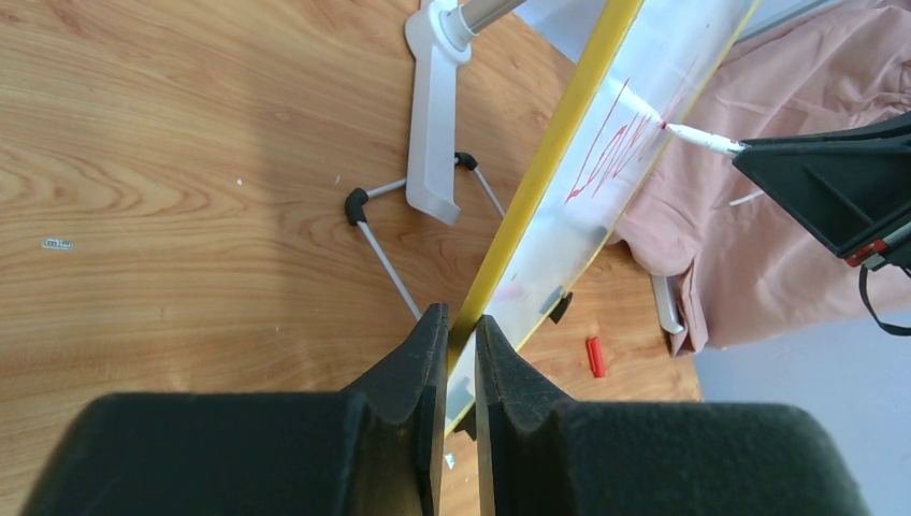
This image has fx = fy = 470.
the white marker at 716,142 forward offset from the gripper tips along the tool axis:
15.5 cm.
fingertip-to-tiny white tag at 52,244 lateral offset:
15.4 cm left.
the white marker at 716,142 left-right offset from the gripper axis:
15.0 cm right.
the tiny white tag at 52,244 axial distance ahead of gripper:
3.0 cm.
